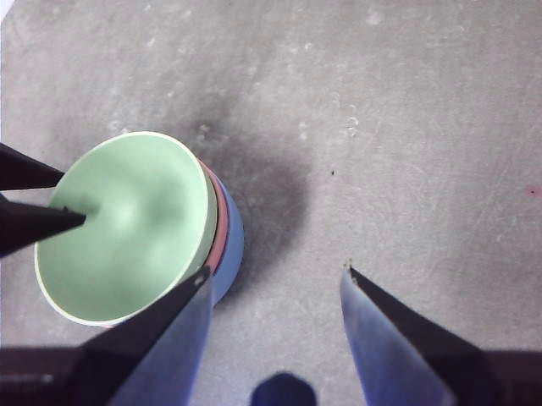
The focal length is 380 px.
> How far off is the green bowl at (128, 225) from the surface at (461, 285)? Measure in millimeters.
288 mm.
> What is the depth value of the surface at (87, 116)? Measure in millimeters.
534 mm.
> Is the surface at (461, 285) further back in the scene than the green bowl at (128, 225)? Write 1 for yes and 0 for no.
0
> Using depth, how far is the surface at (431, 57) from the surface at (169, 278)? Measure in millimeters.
323 mm.
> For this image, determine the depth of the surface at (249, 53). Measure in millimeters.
463 mm.
